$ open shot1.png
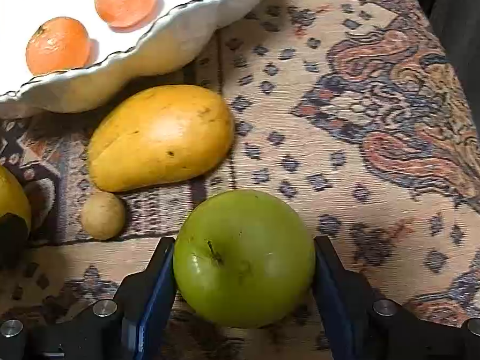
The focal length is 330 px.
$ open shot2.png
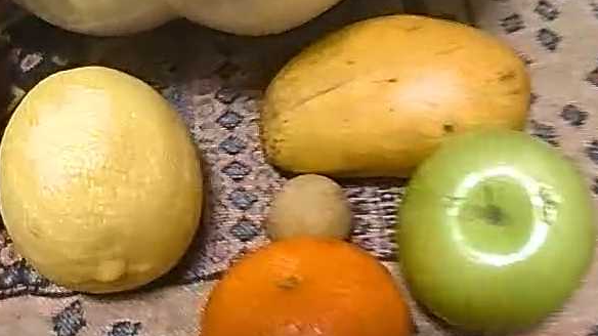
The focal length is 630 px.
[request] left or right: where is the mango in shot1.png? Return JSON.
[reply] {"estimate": "left"}
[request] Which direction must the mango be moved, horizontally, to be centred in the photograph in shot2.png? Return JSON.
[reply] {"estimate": "left"}
